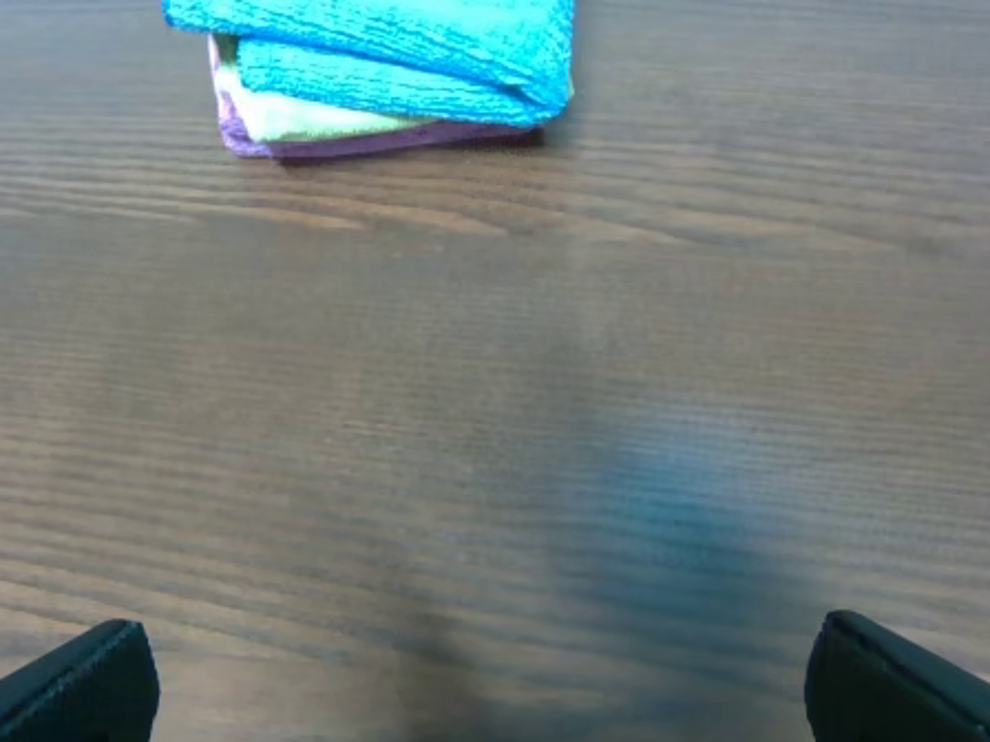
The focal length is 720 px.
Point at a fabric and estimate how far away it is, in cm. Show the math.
Pixel: (445, 58)
Edges: (239, 62), (569, 62)
Size in pixels = 569 − 239 = 330 px
Actual size ≈ 13.2 cm
Distance from the camera = focal length × actual size ÷ size in pixels = 720 × 13.2 ÷ 330 = 28.8 cm
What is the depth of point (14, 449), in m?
0.245
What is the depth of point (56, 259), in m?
0.303
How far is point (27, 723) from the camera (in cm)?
7.2
